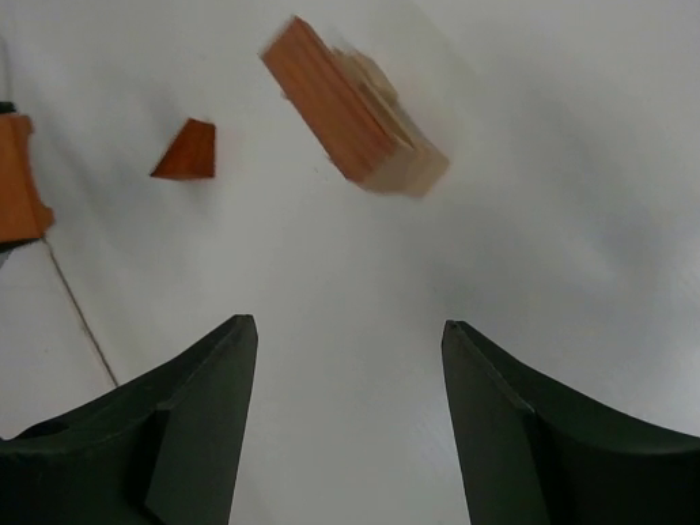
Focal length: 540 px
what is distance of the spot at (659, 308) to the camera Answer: ~27.4 cm
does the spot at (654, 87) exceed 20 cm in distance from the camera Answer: Yes
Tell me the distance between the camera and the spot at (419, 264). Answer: ~33.8 cm
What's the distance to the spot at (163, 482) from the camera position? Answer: ~7.9 cm
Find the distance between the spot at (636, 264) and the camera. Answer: ~27.9 cm
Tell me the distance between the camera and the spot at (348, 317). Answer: ~36.3 cm
